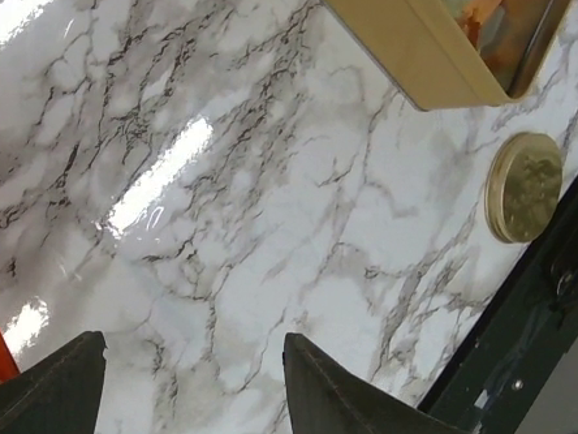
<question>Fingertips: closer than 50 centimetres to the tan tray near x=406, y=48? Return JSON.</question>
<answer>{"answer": true}</answer>
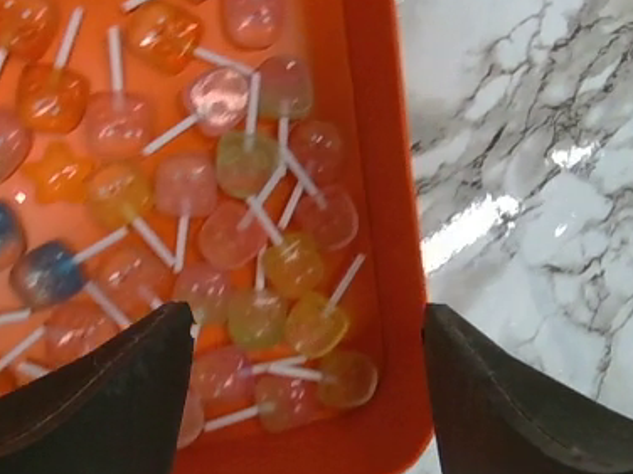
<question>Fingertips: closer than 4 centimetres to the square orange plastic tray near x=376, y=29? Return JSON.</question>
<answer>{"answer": false}</answer>
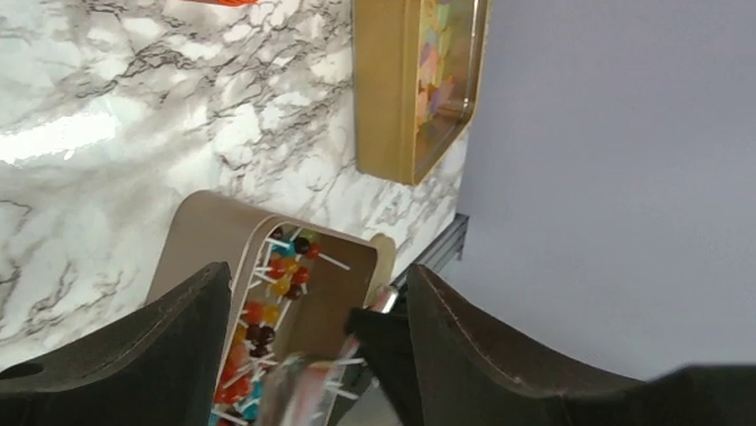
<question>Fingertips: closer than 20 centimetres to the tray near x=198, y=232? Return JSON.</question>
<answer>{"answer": true}</answer>
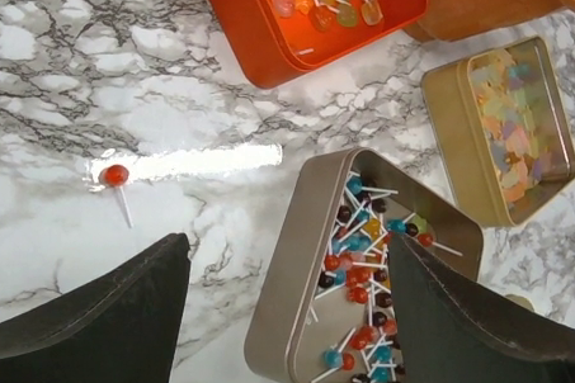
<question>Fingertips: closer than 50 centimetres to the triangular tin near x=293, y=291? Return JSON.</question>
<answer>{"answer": true}</answer>
